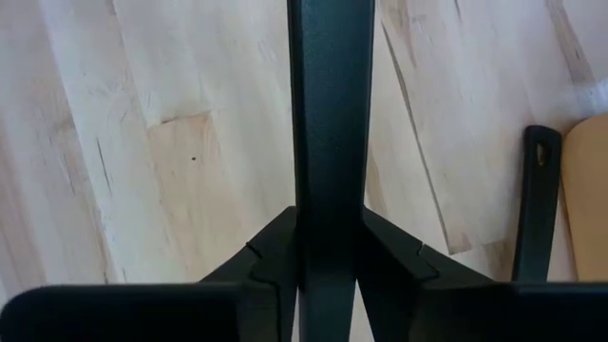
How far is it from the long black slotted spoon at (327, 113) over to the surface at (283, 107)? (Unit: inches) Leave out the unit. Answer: 5.7
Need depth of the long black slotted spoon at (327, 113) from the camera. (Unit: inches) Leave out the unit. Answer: 2.8
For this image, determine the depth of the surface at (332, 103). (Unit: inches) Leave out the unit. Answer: 2.8
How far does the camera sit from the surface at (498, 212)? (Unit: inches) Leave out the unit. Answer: 8.4
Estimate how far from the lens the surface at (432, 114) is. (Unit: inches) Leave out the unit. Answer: 8.4
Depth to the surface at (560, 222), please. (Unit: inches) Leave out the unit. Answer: 8.4
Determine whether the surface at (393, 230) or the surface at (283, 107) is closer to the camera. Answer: surface at (393, 230)
